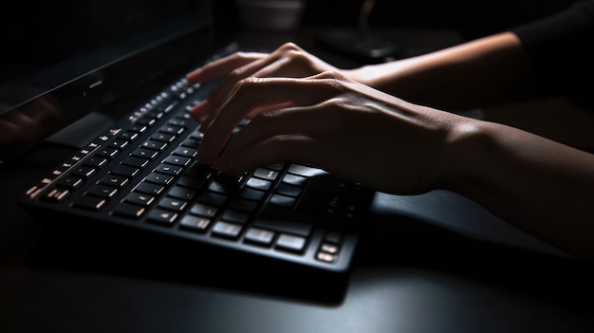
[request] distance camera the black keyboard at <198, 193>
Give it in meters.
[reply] About 0.392 meters.
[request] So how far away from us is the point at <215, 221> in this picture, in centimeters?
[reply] About 36.7 centimeters.
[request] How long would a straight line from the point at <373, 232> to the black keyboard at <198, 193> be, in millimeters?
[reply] About 101 millimeters.
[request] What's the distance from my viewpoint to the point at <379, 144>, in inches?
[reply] About 16.0 inches.
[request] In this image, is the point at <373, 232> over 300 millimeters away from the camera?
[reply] Yes.
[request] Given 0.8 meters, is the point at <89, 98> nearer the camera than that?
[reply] Yes.
